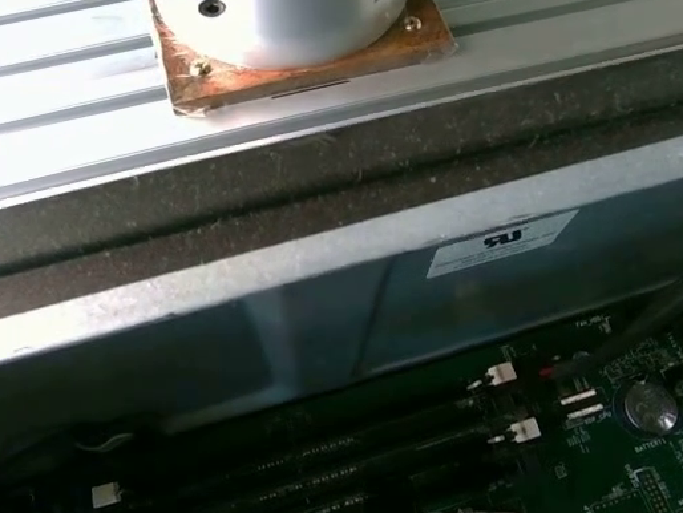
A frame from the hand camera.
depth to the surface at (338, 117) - 284 mm
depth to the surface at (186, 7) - 269 mm
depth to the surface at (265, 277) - 61 mm
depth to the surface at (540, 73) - 300 mm
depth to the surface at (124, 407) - 148 mm
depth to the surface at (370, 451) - 191 mm
